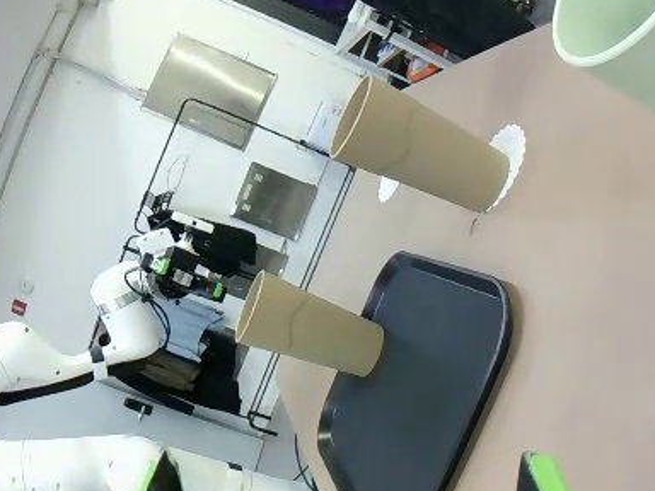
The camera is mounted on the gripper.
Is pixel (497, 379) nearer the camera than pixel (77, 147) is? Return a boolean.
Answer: True
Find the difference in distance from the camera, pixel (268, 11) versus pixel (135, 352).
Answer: 3.24 metres.
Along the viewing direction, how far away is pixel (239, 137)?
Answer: 4.25 metres.
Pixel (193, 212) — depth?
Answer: 4.21 metres.
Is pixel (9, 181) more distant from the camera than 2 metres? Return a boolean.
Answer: True
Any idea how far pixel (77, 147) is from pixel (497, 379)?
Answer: 4.12 metres.
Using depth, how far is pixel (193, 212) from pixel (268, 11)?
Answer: 1.57 metres.
